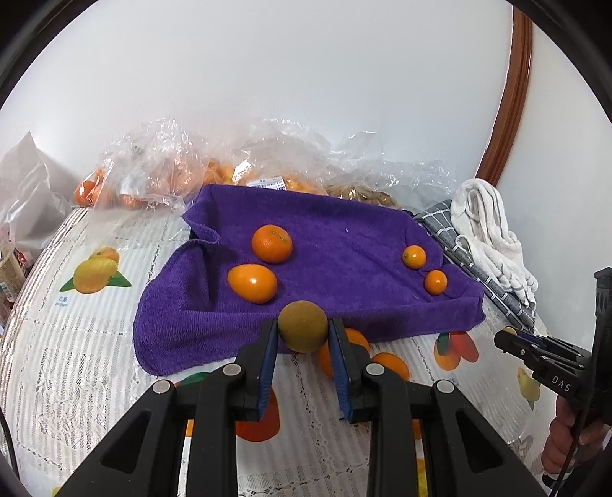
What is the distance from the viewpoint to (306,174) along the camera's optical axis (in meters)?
0.363

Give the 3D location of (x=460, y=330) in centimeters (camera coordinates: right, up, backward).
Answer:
(19.3, -7.9, -23.2)

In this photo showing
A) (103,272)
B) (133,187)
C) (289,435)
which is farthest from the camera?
(133,187)

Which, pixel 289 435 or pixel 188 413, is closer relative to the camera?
pixel 188 413

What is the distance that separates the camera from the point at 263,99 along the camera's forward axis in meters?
0.330

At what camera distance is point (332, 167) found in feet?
1.232

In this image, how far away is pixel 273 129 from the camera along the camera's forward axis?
1.083ft

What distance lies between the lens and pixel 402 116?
0.399 meters

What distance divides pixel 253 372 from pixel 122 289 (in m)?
0.173

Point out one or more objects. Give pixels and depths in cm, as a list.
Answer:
- brownish fruit (302, 326): 11.0 cm

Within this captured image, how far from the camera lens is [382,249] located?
1.061 ft

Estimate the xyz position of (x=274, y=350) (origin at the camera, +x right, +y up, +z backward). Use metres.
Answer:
(-0.013, -0.040, -0.106)

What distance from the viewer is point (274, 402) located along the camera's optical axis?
140 millimetres

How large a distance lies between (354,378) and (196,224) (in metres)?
0.185

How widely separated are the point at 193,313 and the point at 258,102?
0.367m

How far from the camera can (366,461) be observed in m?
0.115

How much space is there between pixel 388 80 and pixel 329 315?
468 mm

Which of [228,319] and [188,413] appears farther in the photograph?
[228,319]
